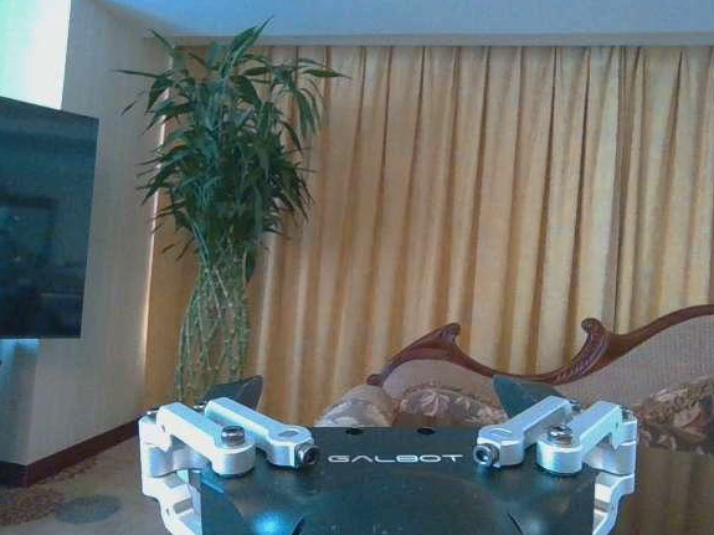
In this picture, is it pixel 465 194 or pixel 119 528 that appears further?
pixel 465 194

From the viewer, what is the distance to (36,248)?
1.962 meters

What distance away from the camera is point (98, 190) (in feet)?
8.025

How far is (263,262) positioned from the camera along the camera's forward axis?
2.766 m

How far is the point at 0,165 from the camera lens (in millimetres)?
1885

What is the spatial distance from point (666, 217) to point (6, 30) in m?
3.308

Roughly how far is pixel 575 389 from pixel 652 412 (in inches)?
12.11

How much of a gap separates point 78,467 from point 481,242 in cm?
234.0

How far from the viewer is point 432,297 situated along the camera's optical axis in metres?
2.620

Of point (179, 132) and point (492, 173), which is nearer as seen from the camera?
point (179, 132)

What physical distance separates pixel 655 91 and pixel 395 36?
135.7 cm

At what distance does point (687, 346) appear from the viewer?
187.6 cm

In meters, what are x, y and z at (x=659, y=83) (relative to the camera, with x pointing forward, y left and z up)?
(2.481, -1.541, 0.935)

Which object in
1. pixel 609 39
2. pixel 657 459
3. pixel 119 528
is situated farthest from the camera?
pixel 609 39

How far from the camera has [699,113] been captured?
245.2 centimetres

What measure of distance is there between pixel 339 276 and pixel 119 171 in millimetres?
1299

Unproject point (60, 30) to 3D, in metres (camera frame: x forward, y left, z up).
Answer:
(2.194, 1.340, 1.072)

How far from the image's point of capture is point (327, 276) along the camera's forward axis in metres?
2.758

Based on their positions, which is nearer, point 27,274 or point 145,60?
point 27,274

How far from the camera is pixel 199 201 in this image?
2046 millimetres

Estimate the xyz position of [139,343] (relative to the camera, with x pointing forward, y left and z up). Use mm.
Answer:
(2873, 1285, -449)

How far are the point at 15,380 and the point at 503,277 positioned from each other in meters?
2.391

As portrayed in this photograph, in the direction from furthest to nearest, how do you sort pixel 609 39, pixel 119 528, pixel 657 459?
pixel 609 39, pixel 119 528, pixel 657 459
